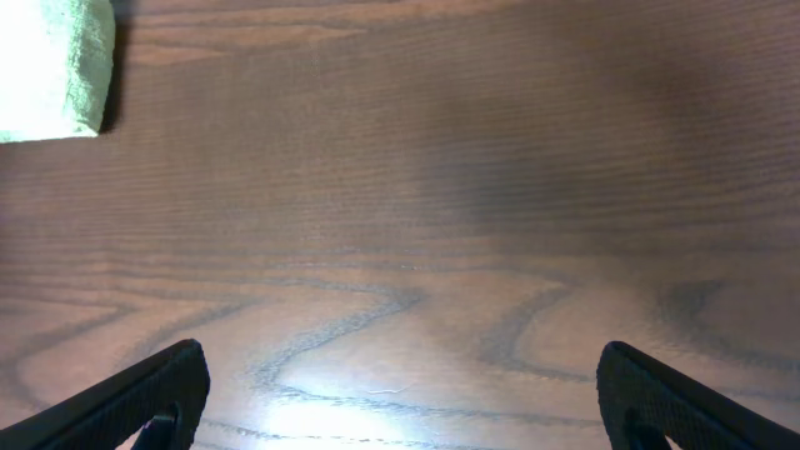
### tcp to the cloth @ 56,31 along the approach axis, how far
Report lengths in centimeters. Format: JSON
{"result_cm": 22.4}

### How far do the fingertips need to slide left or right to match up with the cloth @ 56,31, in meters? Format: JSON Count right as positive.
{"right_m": -0.229}

